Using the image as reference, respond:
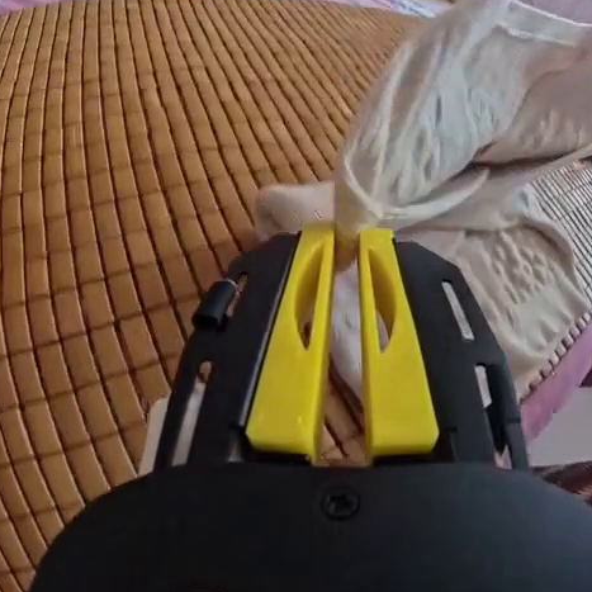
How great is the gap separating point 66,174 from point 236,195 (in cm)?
18.2

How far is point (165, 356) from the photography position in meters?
0.280

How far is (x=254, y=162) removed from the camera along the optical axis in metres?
0.380

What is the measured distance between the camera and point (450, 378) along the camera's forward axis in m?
0.072

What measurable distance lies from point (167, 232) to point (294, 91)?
288mm

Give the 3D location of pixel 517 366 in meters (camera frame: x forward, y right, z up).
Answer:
(0.335, 0.232, -0.086)

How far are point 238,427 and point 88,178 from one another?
35.2 centimetres

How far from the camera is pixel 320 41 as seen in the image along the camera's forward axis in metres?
0.535

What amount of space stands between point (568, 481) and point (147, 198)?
73.3cm

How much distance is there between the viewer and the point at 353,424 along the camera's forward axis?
0.293m

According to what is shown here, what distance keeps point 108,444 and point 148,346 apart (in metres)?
0.083

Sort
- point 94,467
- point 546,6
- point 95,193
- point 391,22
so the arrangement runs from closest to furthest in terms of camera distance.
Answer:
point 94,467, point 95,193, point 391,22, point 546,6

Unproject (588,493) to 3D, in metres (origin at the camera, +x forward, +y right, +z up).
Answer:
(0.361, 0.390, -0.311)

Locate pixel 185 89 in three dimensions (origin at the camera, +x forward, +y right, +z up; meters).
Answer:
(0.399, -0.152, 0.255)

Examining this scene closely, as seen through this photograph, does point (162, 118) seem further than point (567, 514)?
Yes

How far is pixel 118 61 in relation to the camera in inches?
15.48

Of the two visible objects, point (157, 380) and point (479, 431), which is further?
point (157, 380)

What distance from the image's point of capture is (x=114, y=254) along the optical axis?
0.983 feet

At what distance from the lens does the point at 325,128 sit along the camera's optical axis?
43.6cm

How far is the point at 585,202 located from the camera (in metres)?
0.551

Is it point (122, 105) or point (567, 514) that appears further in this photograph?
point (122, 105)

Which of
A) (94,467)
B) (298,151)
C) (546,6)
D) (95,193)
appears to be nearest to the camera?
(94,467)

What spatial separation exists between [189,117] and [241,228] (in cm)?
16.8
